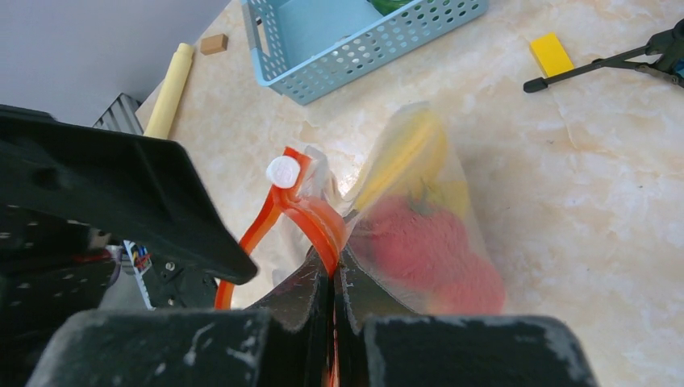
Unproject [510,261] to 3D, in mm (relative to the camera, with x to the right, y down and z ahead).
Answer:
(172, 67, 356)

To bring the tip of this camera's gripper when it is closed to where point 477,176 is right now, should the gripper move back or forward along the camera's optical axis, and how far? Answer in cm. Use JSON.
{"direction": "forward", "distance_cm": 23.7}

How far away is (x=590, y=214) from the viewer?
1.098 feet

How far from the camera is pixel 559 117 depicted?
363mm

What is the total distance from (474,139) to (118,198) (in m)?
0.360

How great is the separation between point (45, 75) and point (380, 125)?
601 mm

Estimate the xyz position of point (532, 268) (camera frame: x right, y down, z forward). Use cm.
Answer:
(19.0, 7.3, 34.6)

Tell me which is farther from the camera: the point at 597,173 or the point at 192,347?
the point at 597,173

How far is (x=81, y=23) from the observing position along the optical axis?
1.890 feet

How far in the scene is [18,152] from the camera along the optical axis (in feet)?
0.356

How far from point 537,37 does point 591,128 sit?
0.399ft

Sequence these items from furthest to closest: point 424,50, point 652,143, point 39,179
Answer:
point 424,50 → point 652,143 → point 39,179

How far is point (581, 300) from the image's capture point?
1.064ft

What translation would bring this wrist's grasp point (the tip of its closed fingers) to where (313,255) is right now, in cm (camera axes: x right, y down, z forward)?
(-0.6, 0.0, -2.9)

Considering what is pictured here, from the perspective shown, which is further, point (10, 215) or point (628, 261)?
point (628, 261)

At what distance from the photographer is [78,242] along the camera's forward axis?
18.2 centimetres

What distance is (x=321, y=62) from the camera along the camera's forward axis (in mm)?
415

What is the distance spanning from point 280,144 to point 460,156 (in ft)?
0.829

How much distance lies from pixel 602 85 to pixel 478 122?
0.402 ft

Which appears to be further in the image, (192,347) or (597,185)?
(597,185)

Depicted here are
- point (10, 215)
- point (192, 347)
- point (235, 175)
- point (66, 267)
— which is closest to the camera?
point (192, 347)

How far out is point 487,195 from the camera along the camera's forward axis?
0.378 meters

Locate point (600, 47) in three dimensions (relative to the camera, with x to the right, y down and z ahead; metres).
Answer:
(0.270, -0.155, 0.360)

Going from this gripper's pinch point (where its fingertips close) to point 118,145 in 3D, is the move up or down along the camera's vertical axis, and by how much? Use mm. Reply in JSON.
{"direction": "up", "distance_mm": 42}

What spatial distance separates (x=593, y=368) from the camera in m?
0.311

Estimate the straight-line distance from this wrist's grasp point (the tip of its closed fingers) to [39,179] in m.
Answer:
0.105

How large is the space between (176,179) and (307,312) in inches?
4.92
